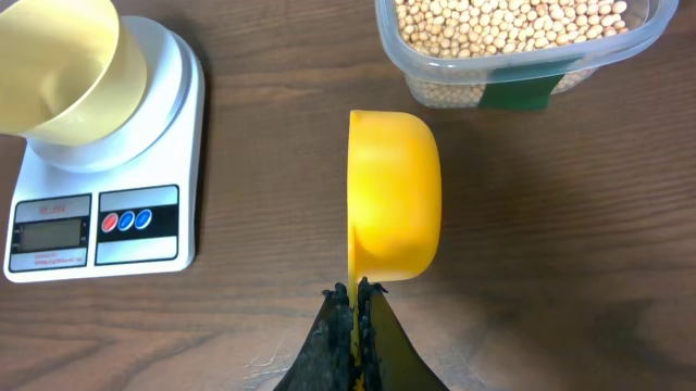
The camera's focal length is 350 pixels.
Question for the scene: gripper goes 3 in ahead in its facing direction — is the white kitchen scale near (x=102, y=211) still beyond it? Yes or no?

yes

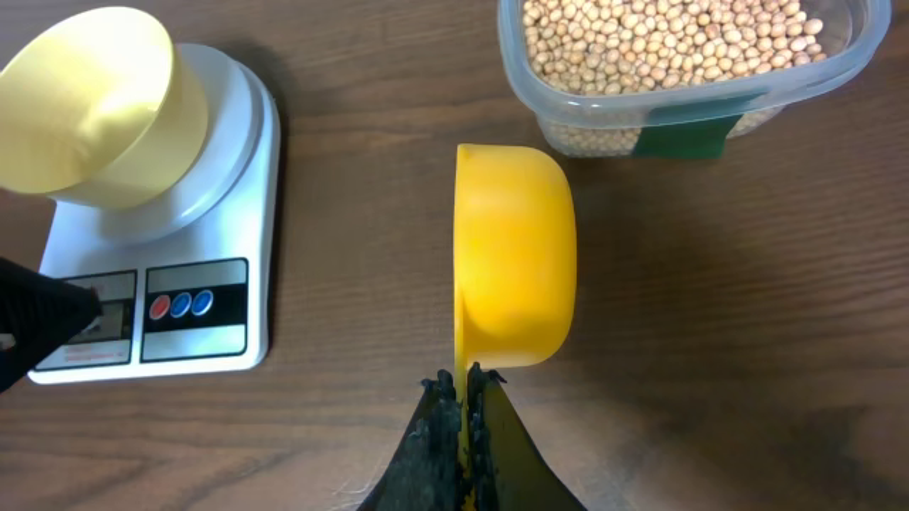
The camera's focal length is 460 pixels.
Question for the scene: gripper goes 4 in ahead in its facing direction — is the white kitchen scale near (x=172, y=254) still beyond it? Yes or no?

yes

